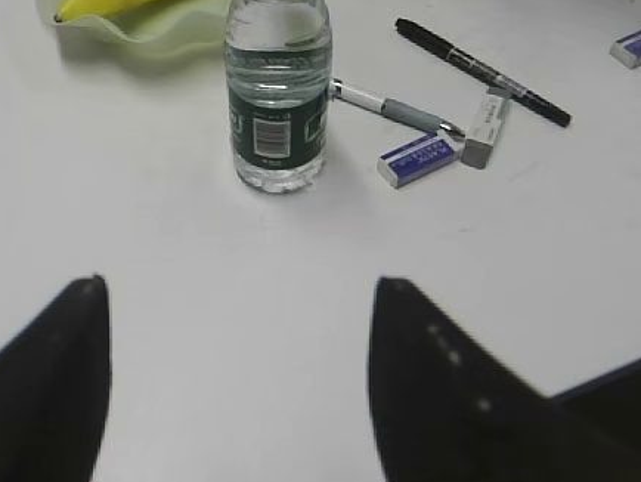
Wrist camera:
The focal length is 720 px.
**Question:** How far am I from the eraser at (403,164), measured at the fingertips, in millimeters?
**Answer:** 341 mm

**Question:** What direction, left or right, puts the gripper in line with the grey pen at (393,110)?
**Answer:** right

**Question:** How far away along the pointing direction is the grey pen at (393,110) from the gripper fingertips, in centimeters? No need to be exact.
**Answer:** 35 cm

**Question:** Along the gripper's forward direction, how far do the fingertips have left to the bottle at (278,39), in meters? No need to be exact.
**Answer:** 0.26 m

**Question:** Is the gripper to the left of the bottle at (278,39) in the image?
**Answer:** yes

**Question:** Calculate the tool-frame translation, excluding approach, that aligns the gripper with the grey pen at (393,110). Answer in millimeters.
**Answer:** right: 108 mm, down: 81 mm

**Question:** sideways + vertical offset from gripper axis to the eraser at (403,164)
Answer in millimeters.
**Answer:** right: 106 mm, down: 100 mm

